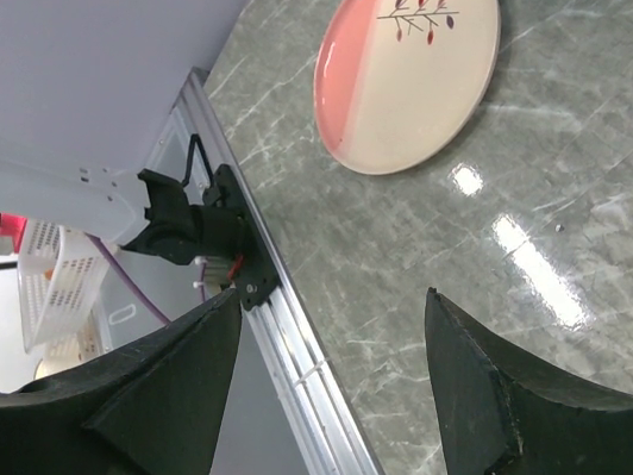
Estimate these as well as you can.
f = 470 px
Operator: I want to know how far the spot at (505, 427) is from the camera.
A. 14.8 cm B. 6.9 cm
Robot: B
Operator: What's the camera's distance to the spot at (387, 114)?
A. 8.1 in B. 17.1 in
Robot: B
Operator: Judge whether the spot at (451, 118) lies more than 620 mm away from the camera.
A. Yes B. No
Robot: B
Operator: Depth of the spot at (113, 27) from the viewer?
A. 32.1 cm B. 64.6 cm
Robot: B
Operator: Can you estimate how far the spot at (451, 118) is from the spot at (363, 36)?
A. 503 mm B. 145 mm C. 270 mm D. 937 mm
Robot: B
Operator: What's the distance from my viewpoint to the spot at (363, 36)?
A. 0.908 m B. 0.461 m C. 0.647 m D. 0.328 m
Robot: B
